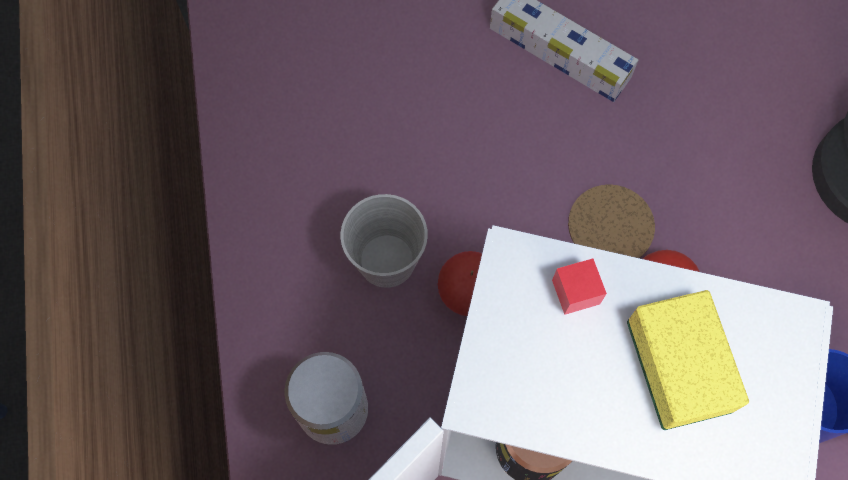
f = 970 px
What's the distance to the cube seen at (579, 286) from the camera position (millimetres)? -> approximately 717 millimeters
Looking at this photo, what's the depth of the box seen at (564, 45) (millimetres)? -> approximately 1120 millimeters
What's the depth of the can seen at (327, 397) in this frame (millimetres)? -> approximately 915 millimeters
